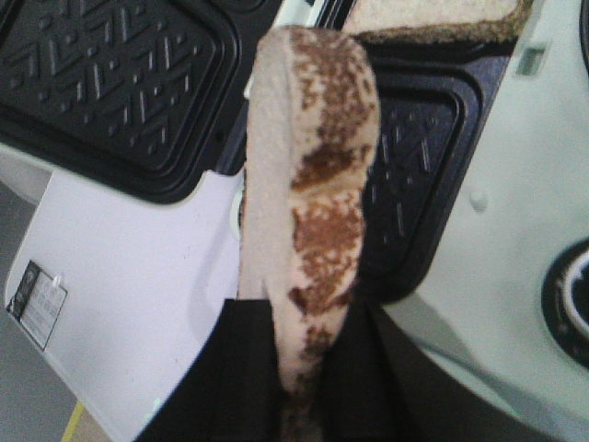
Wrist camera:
[request] Say the depth of pixel [556, 312]. [mm] A rough figure will do.
[reply] Maybe 172 millimetres.
[request] How far away from the viewer does pixel [38, 313] sit? [mm] A rough figure will do.
[reply] Close to 549 millimetres.
[request] What is the depth value of pixel [417, 206]? [mm] A rough figure will do.
[reply] Pixel [417, 206] sits about 229 millimetres away.
[request] Camera-to-pixel [457, 88] range? [mm] A rough figure will do.
[reply] About 234 millimetres from the camera.
[request] How distant is pixel [38, 313] from pixel [556, 312]? [mm] A rough figure will do.
[reply] Close to 559 millimetres.
[request] please estimate depth for pixel [172, 246]
[mm] A rough figure will do.
[reply] Somewhere near 430 millimetres.
